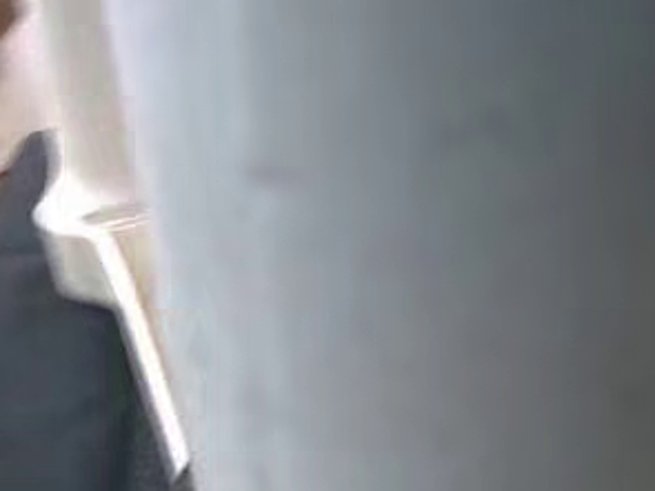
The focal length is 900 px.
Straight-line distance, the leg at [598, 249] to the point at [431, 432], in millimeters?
The distance is about 14 millimeters.
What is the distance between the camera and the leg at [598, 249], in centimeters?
4.2 centimeters.
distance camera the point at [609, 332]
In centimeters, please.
About 4.4 centimeters from the camera.
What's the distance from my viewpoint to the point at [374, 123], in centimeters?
Approximately 4.4 centimeters.
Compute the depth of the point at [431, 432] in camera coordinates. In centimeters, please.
Roughly 4.8 centimeters.
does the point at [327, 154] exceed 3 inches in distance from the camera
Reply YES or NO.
NO.
